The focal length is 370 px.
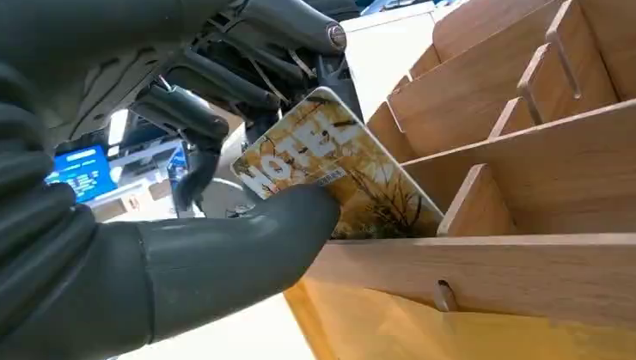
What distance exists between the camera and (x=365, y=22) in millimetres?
528

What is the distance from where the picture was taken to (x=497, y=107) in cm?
17.1

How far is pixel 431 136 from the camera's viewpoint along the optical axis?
0.208 meters

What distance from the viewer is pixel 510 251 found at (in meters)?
0.074

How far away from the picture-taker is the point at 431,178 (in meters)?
0.122

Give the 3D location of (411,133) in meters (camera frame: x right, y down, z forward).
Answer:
(0.055, -0.027, 0.218)

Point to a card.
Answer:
(330, 171)

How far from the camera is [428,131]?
208 mm

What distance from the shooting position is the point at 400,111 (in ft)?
0.716

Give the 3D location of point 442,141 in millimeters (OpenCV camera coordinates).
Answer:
(69, -21, 204)

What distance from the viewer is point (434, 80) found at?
0.192 m
